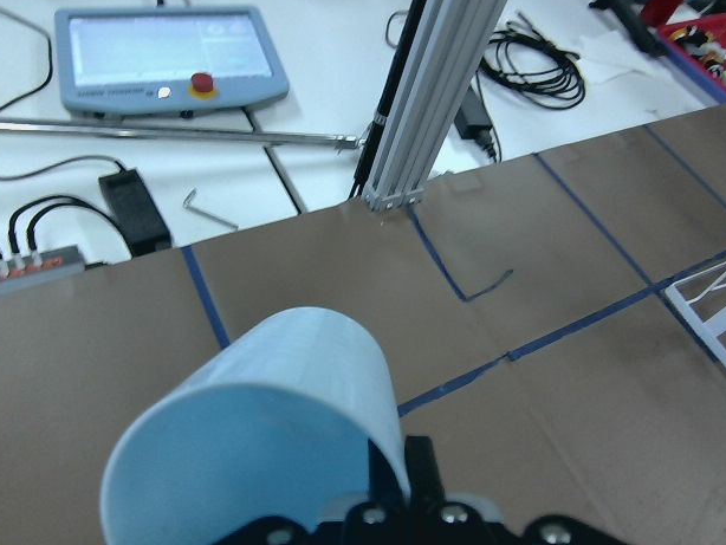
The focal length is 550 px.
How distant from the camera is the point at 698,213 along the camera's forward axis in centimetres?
76.5

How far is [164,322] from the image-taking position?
49.8 centimetres

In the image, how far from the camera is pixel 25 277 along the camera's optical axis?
510mm

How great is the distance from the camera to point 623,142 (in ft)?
2.701

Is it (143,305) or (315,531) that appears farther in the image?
(143,305)

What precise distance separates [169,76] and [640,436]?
722mm

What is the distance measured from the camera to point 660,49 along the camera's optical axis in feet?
3.746

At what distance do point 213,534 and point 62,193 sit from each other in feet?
1.898

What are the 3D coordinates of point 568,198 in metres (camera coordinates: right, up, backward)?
(0.271, 0.098, -0.723)

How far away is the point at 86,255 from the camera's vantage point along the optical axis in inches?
22.65

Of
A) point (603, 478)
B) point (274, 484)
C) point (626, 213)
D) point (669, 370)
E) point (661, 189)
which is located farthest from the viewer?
point (661, 189)

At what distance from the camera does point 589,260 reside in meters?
0.664

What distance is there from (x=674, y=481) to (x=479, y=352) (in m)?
0.215

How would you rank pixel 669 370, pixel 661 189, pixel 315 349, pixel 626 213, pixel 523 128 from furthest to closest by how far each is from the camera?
1. pixel 523 128
2. pixel 661 189
3. pixel 626 213
4. pixel 669 370
5. pixel 315 349

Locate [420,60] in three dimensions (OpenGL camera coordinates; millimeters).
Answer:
(50, 183, -475)

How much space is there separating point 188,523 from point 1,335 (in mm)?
390

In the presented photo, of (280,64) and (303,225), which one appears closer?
(303,225)

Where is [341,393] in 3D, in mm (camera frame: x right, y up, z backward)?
(-6, -31, -141)

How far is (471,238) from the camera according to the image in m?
0.640

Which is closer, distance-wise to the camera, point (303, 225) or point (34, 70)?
point (303, 225)

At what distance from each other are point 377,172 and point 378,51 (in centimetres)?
45.9

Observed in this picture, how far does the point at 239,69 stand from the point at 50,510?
0.613 metres

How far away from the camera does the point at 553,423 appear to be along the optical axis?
1.717 ft
